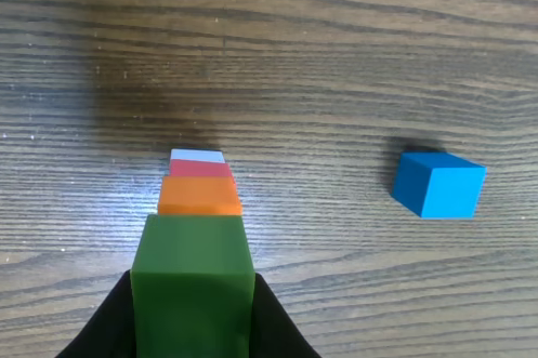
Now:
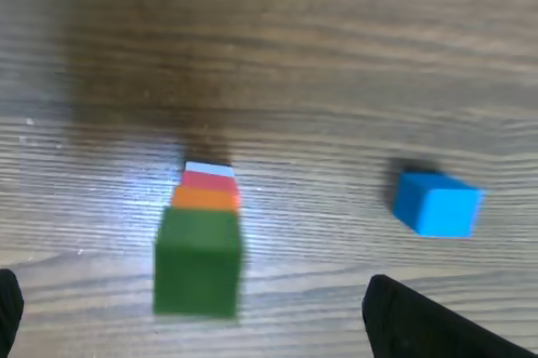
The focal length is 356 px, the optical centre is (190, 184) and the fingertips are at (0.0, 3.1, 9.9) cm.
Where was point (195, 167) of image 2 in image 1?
[182, 154]
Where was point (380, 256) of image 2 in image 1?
[379, 241]
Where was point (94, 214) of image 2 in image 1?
[76, 209]
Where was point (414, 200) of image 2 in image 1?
[415, 182]
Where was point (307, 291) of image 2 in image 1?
[305, 281]
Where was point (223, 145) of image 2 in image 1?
[211, 129]
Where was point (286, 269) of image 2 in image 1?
[282, 259]
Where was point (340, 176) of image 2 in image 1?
[336, 159]
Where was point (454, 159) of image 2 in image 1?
[454, 136]
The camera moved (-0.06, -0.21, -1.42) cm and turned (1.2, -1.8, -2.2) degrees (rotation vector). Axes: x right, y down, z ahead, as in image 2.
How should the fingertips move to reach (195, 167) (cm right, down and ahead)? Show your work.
Match in image 1: (182, 154)
Lens distortion: small
Without the rotation = (182, 154) rotated by (-1.2, 1.8, 2.2) degrees = (194, 161)
Shift in y = 161 - 167 = -6 px, too small to triangulate
Depth ≈ 19.0 cm
Right of the camera = (x - centre x) × depth / focal length = (195 - 190) × 19.0 / 356 = 0.3 cm
Down from the camera = (y - centre y) × depth / focal length = (167 - 184) × 19.0 / 356 = -0.9 cm
Offset = (right, down, depth) - fingertips = (0.3, -0.9, 19.0) - (0.0, 3.1, 9.9) = (0.3, -4.0, 9.1) cm
Would closing now pinch that exact spot? no
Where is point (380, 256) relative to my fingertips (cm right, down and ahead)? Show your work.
Match in image 1: (379, 241)
Lens distortion: small
Without the rotation = (379, 241) rotated by (-1.2, 1.8, 2.2) degrees = (392, 257)
Shift in x = 392 - 380 = 12 px
Pixels from centre = 392 - 190 = 202 px
Depth = (focal length × move right - pixels from centre × move ahead) / shift = (356 × (-0.06) - 202 × (-1.42)) / 12 = (-21.36 - (-286.84)) / 12 = 265.48 / 12 = 22.1 cm
Right of the camera = (x - centre x) × depth / focal length = (380 - 190) × 22.1 / 356 = 11.8 cm
Down from the camera = (y - centre y) × depth / focal length = (256 - 184) × 22.1 / 356 = 4.5 cm
Offset = (right, down, depth) - fingertips = (11.8, 4.5, 22.1) - (0.0, 3.1, 9.9) = (11.8, 1.4, 12.2) cm
Would closing now pinch that exact spot? no
